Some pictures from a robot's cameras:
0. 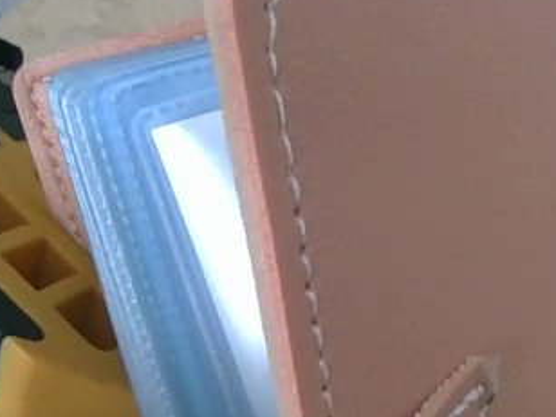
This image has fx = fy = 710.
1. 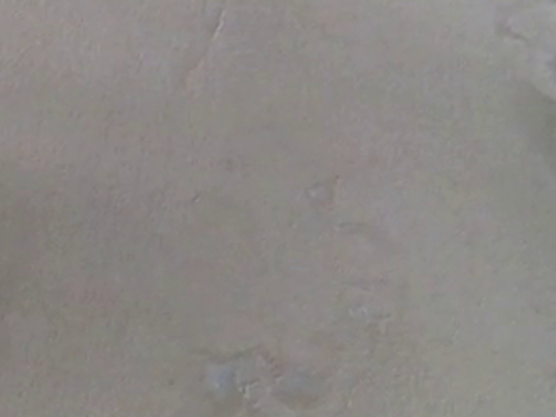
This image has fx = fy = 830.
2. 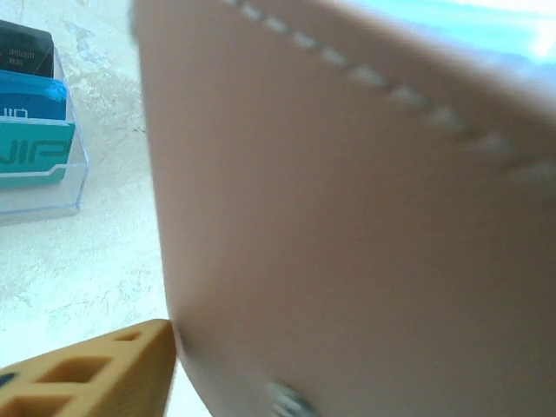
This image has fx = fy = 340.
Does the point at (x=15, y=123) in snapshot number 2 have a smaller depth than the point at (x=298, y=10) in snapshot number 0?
no

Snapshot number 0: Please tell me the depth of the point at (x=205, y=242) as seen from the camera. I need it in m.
0.090

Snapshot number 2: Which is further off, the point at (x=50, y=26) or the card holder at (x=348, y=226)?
point at (x=50, y=26)

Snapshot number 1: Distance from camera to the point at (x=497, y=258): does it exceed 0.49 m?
no

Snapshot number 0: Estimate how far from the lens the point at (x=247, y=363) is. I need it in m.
0.090

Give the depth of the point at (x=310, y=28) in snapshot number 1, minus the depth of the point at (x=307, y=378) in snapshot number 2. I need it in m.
0.198

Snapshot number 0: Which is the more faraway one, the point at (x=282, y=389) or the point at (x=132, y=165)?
point at (x=132, y=165)

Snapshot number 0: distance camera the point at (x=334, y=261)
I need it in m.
0.066

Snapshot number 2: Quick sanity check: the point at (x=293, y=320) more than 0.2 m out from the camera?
no

